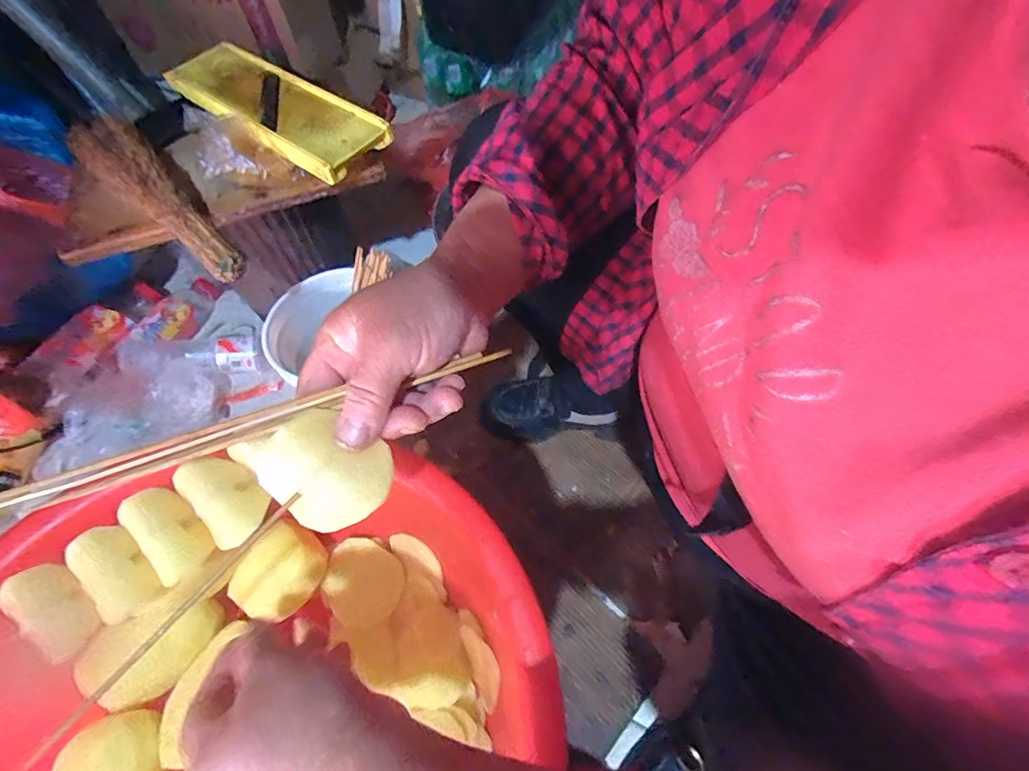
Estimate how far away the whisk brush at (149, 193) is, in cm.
51.7
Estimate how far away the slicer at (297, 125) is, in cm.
56.9
